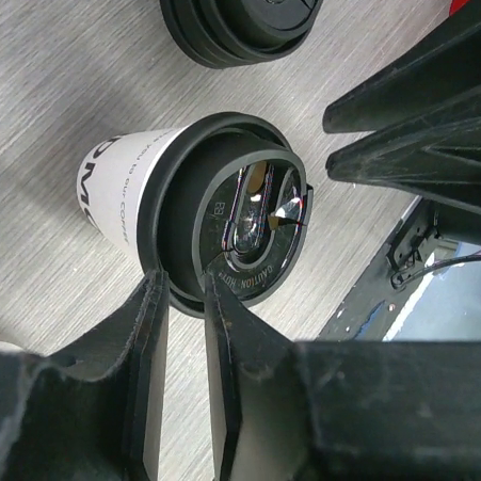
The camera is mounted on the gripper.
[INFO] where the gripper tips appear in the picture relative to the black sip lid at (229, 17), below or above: Below
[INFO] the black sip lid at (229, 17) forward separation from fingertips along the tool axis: 151 mm
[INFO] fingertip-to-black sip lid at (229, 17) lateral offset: Right 24 mm
